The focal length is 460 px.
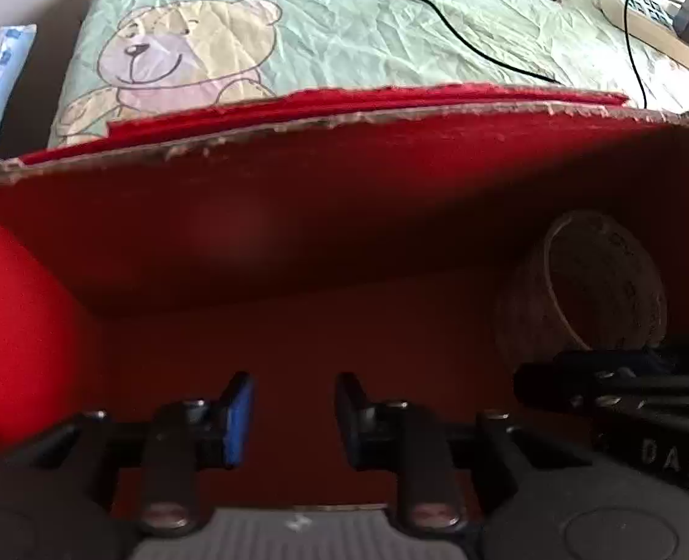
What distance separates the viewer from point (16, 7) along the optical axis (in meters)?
0.359

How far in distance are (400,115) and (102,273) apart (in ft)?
0.418

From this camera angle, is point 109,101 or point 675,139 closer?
point 675,139

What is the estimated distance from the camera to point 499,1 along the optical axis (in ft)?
1.277

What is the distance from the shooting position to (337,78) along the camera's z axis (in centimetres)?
30.4

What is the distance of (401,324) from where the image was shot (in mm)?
230

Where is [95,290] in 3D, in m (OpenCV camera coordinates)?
(-0.107, 0.005, 0.177)

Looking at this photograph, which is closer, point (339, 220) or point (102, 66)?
point (339, 220)

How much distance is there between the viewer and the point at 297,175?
0.450 ft

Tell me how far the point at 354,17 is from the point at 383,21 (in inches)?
0.97

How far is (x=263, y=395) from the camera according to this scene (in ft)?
0.680

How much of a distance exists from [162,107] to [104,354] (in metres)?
0.172

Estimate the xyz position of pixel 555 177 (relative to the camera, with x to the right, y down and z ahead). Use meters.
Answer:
(0.090, -0.042, 0.176)

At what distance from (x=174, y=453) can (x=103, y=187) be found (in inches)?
3.21

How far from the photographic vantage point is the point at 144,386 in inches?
7.91

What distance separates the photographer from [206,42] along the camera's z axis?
12.17 inches

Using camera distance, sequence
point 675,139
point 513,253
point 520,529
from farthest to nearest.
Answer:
point 513,253 → point 675,139 → point 520,529

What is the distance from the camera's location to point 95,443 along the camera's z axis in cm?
7.6

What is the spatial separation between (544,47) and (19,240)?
435 millimetres

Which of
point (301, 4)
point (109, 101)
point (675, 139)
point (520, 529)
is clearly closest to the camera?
point (520, 529)

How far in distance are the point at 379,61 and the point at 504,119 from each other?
218mm

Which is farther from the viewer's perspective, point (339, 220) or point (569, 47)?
point (569, 47)

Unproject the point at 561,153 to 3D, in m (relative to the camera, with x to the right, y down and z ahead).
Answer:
(0.086, -0.049, 0.160)
